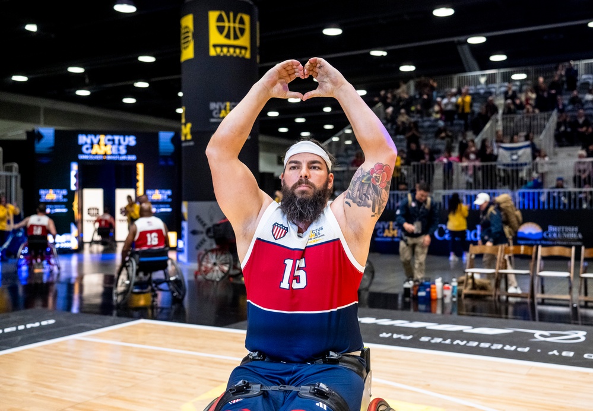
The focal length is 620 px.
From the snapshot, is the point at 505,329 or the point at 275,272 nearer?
the point at 275,272

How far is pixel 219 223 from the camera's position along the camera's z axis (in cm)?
1141

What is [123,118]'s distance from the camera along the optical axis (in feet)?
89.4

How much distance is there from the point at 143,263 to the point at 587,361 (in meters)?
5.64

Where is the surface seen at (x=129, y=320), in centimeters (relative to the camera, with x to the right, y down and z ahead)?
(-210, 145, 776)

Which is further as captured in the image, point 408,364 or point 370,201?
point 408,364

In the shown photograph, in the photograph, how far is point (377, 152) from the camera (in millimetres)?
2865

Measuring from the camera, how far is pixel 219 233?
37.2ft

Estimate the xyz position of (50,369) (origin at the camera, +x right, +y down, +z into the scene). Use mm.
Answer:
(-2174, 1447, 5449)

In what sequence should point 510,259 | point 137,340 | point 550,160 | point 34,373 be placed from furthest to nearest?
point 550,160 > point 510,259 > point 137,340 > point 34,373

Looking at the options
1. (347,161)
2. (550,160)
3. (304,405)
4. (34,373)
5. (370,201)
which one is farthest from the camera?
(347,161)

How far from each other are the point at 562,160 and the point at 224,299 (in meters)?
10.1

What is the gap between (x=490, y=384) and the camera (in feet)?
16.0

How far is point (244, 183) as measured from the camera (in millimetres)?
2879

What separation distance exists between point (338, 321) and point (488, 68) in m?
22.2

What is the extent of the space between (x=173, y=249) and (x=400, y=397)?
15.2 meters

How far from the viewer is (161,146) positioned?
19.1 m

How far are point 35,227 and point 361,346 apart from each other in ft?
37.7

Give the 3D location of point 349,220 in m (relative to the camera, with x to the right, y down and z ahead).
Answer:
(0.25, 0.07, 2.86)

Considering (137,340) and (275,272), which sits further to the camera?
(137,340)

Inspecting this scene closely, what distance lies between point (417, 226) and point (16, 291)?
22.0 feet

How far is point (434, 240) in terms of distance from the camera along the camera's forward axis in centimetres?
1641

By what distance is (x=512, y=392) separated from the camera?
468 cm
